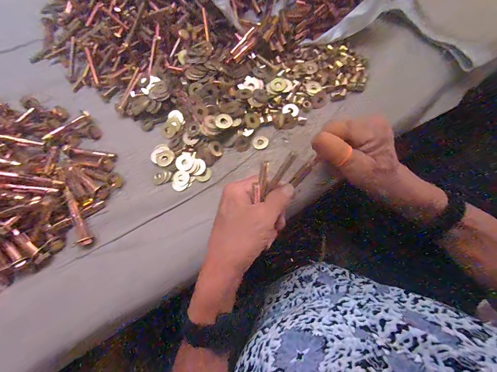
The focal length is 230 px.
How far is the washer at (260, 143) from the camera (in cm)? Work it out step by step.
Endpoints: (251, 143), (268, 143)
Actual size ≈ 2.3 cm
Apparent size = 268 − 251 = 17 px
Depth = focal length × actual size ÷ apparent size = 230 × 2.3 ÷ 17 = 31.1 cm
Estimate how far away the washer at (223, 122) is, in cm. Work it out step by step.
Endpoints: (214, 121), (233, 121)
Actual size ≈ 2.3 cm
Apparent size = 233 − 214 = 19 px
Depth = focal length × actual size ÷ apparent size = 230 × 2.3 ÷ 19 = 27.8 cm
